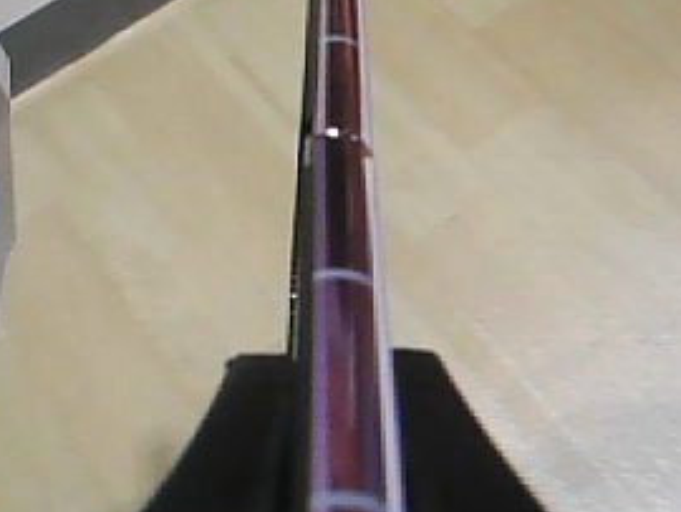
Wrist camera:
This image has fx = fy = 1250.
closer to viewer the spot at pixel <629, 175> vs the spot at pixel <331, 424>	The spot at pixel <331, 424>.
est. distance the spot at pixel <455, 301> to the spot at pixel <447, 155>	19 cm.
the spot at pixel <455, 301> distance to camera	131 cm.
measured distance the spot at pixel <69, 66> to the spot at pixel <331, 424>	155 cm.
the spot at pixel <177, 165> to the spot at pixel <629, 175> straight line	52 cm.
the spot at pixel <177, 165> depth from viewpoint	147 cm.
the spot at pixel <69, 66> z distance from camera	159 cm.
